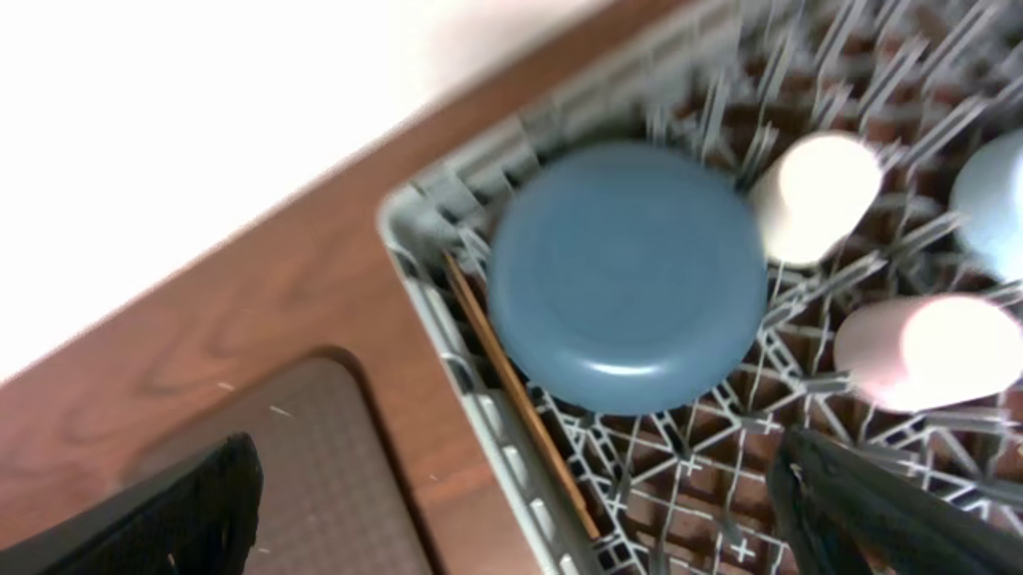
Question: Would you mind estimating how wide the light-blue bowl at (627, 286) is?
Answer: 18cm

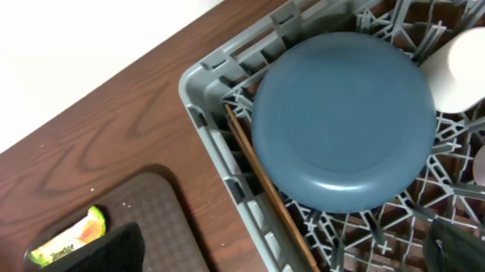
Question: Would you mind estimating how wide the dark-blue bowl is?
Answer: 18cm

